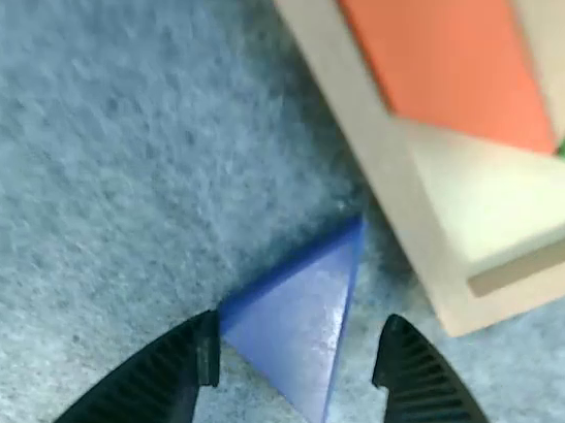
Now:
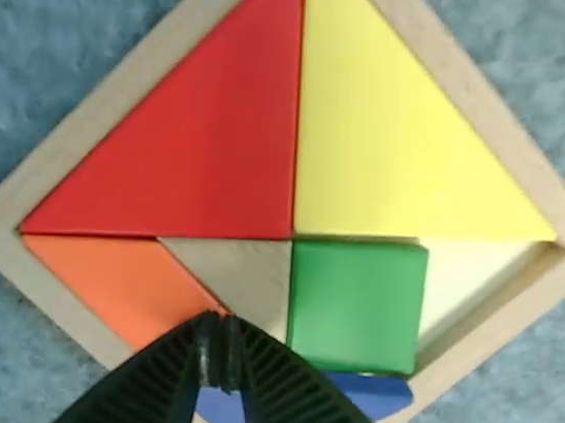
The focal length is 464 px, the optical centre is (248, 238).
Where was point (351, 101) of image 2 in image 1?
out of view
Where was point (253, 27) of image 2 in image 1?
out of view
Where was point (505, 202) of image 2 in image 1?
out of view
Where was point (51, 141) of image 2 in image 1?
out of view
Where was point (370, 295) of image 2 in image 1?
out of view
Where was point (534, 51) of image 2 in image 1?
out of view
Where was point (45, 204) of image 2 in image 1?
out of view
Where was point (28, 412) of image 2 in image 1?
[189, 145]
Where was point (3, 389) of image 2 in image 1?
[165, 106]
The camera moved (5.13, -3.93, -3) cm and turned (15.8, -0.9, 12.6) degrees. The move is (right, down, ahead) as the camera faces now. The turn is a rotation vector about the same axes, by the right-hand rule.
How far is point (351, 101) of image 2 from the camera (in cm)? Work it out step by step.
Match in image 1: out of view, so can't triangulate
Depth: about 11.1 cm
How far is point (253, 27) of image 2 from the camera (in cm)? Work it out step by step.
Match in image 1: out of view, so can't triangulate
Depth: about 10.7 cm
